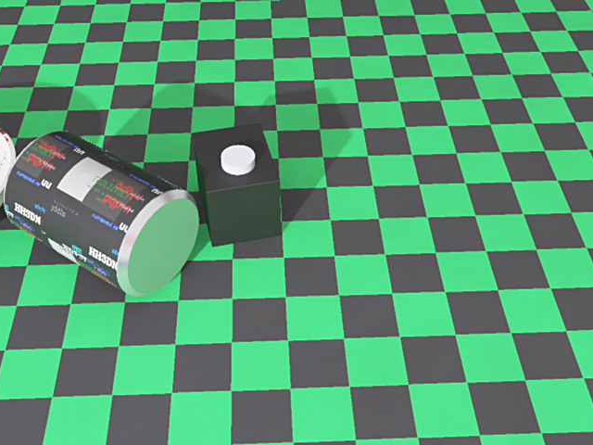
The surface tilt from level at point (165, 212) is 90°.
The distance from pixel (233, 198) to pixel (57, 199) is 110 mm.
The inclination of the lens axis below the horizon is 45°.
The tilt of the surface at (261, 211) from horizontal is 90°.
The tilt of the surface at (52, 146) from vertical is 88°.
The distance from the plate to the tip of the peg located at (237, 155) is 7 mm.
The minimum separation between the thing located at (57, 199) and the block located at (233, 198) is 7 mm.
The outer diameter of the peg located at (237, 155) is 22 mm.
